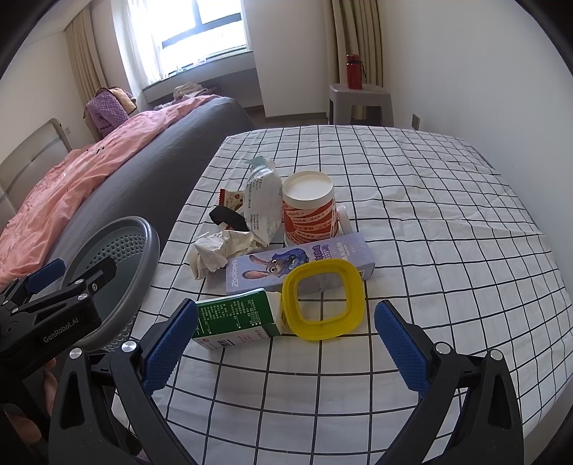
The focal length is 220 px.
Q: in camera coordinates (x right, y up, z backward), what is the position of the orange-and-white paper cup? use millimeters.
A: (21, 34, -207)
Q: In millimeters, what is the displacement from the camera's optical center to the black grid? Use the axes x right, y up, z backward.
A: (228, -33, -210)
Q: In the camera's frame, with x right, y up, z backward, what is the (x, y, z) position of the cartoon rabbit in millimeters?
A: (-5, -24, -218)
